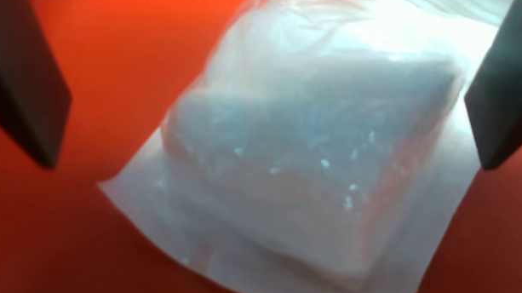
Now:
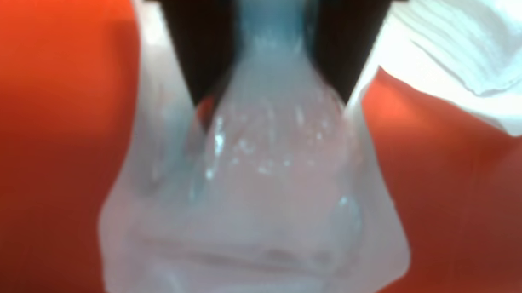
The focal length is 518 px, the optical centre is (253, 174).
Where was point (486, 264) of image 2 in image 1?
out of view
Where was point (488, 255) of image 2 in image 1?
out of view
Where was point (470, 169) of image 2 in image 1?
out of view
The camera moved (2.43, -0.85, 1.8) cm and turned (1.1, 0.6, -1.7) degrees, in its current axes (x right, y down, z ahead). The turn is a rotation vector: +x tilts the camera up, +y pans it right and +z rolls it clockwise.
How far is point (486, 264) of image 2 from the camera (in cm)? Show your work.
Match in image 1: out of view, so can't triangulate
Estimated depth ≈ 9.4 cm
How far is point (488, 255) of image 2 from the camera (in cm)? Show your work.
Match in image 1: out of view, so can't triangulate
Estimated depth ≈ 9.5 cm
